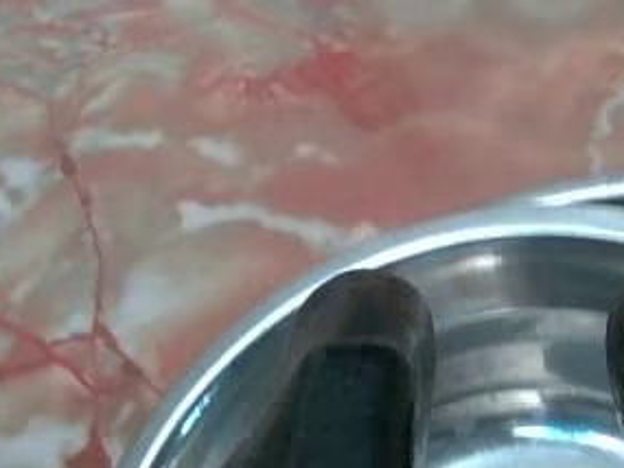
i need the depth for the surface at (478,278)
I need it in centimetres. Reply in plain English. Seen from the camera, the surface at (478,278) lies at a depth of 15.9 centimetres.
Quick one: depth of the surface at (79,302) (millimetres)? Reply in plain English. Measured from the camera, the surface at (79,302) is 268 millimetres away.
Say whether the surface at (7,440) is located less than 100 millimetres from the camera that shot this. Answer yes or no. No
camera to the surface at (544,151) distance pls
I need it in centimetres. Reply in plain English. The camera sees the surface at (544,151) at a depth of 24.9 centimetres.
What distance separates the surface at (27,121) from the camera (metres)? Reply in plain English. Seen from the camera, the surface at (27,121) lies at a depth of 0.339 metres.
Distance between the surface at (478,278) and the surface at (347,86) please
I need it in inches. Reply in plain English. In the real scene, the surface at (478,278) and the surface at (347,86) are separated by 5.9 inches, point to point.
